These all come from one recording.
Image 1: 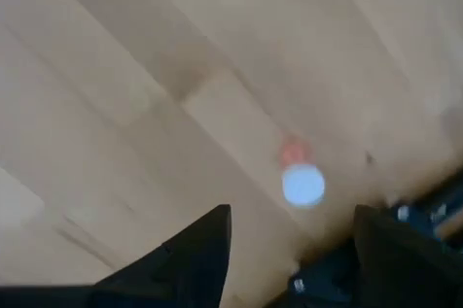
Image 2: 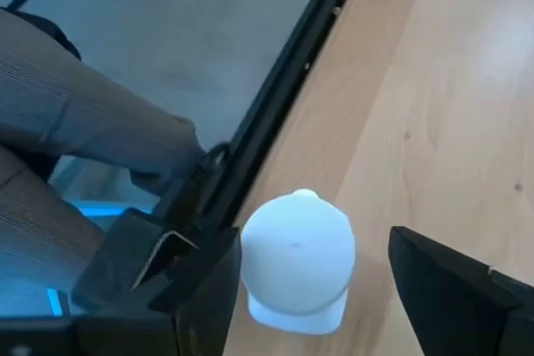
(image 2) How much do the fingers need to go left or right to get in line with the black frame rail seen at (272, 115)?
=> left: 2.3 cm
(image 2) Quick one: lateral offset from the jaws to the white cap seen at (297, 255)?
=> left: 0.8 cm
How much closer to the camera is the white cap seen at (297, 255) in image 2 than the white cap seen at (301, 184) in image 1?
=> 9.1 cm
